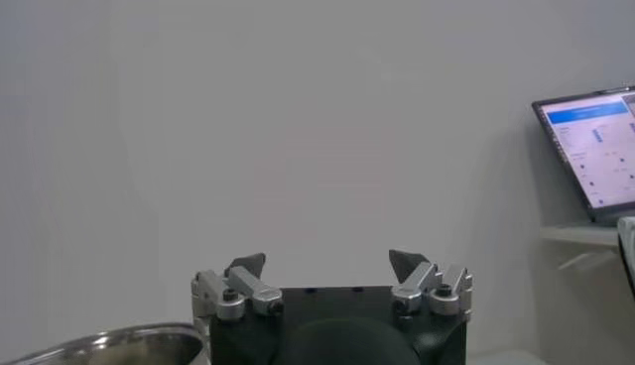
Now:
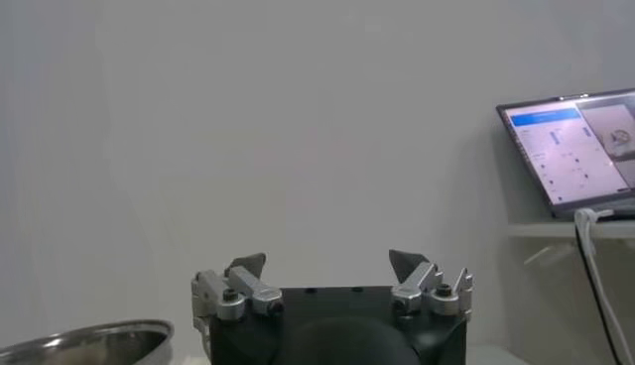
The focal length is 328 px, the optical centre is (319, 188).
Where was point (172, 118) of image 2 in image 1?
[201, 121]
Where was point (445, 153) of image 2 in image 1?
[476, 152]
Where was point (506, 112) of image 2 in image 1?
[543, 109]
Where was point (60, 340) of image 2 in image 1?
[106, 338]
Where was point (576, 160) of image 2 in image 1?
[621, 159]
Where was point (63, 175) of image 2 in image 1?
[102, 177]
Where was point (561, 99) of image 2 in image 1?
[606, 93]
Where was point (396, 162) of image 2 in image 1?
[424, 162]
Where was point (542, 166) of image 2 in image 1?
[581, 166]
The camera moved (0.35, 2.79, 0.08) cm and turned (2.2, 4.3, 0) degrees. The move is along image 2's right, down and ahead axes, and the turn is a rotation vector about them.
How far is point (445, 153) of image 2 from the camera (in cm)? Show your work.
Match in image 1: (476, 152)
Lens distortion: small
With the camera's turn undone = (476, 152) rotated by (-2.2, -4.3, 0) degrees = (446, 166)
Parallax in y = 166 - 153 = 13 px
Pixels from centre = 166 - 188 = -22 px
Depth = (focal length * move down - pixels from centre * move ahead) / parallax = (328 * 2.79 - (-22) * 0.08) / 13 = (915.12 - (-1.76)) / 13 = 916.88 / 13 = 70.5 cm
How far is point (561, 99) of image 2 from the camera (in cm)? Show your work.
Match in image 1: (606, 93)
Lens distortion: small
With the camera's turn undone = (606, 93) rotated by (-2.2, -4.3, 0) degrees = (563, 112)
Parallax in y = 112 - 99 = 13 px
Pixels from centre = 112 - 188 = -76 px
Depth = (focal length * move down - pixels from centre * move ahead) / parallax = (328 * 2.79 - (-76) * 0.08) / 13 = (915.12 - (-6.08)) / 13 = 921.2 / 13 = 70.9 cm
